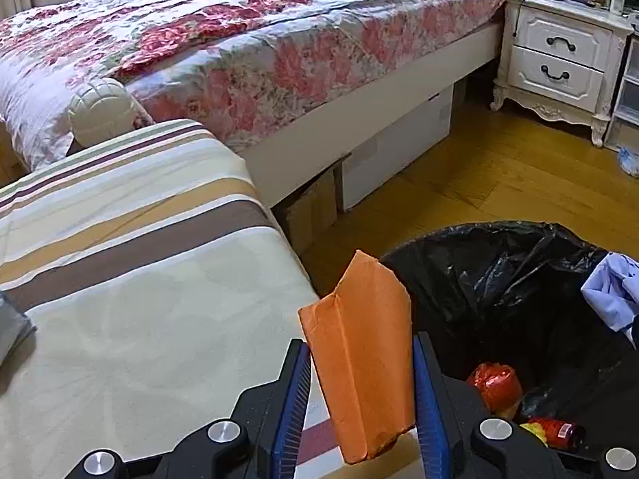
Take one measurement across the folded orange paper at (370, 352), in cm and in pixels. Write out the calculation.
Actual size ≈ 2.7 cm
Opposite edges: (316, 370), (412, 340)
Size in the image = √((412 - 316)² + (370 - 340)²) = 101 px
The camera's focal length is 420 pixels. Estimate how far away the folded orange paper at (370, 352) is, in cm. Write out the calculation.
Depth = focal length · actual size / size in the image = 420 · 2.7 / 101 = 11.2 cm
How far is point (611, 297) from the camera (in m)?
0.16
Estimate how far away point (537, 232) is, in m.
0.32
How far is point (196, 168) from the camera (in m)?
0.29
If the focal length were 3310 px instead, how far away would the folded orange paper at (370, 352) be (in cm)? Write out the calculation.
Depth = focal length · actual size / size in the image = 3310 · 2.7 / 101 = 88.5 cm
